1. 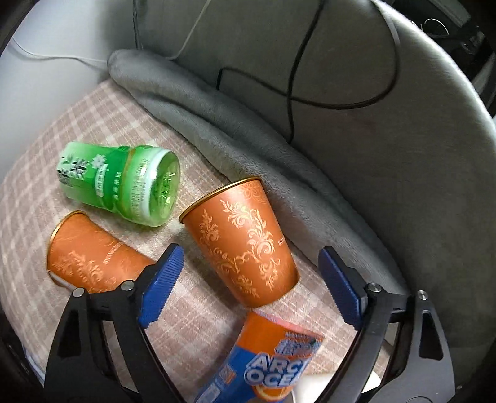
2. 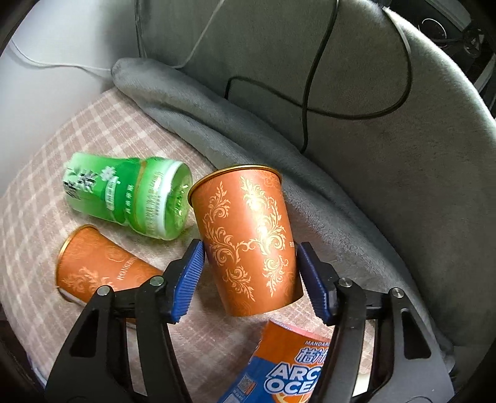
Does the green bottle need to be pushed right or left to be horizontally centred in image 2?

right

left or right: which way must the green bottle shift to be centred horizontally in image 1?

right

